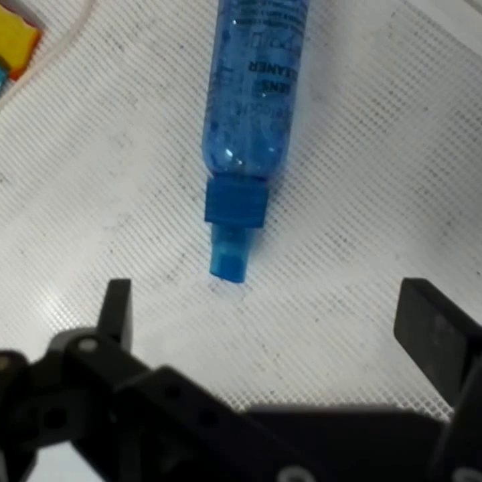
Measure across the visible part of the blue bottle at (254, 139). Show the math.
Physical span ≈ 3.1 cm
Edge pixels: (203, 133), (288, 143)
Apparent span = √((288 − 203)² + (143 − 133)²) = 86 px
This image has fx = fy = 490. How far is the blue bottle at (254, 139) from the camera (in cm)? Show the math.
Depth = focal length × physical span / apparent span = 490 × 3.1 / 86 = 17.7 cm
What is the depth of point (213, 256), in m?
0.19
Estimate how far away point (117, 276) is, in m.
0.21
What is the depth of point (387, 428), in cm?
9.1
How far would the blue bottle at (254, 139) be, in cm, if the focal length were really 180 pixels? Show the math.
Depth = focal length × physical span / apparent span = 180 × 3.1 / 86 = 6.5 cm
